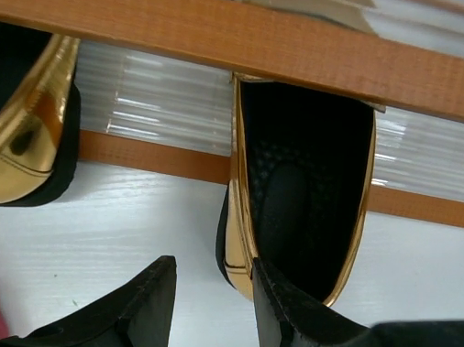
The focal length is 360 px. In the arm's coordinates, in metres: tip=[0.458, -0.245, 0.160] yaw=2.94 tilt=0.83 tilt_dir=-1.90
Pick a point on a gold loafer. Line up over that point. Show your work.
Gold loafer: pixel (294, 205)
Going straight down, the gripper lands at: (196, 233)
Gap right in the image ≈ 0.062 m
Gap up in the image ≈ 0.022 m
Image right, in the arm's axes = (cos(yaw), sin(yaw)) = (cos(2.94), sin(2.94)) = (-0.980, 0.200)
Image up, in the arm's axes = (-sin(yaw), cos(yaw)) = (-0.200, -0.980)
Move = gap right × image right + gap up × image up = 0.062 × (-0.980, 0.200) + 0.022 × (-0.200, -0.980) = (-0.065, -0.009) m
Goal = tip + move = (0.458, -0.245) + (-0.065, -0.009) = (0.393, -0.254) m
Length of the move = √((-0.065)² + (-0.009)²) = 0.066 m
Already lined up (within 0.02 m)? 0.066 ≥ 0.02, so no
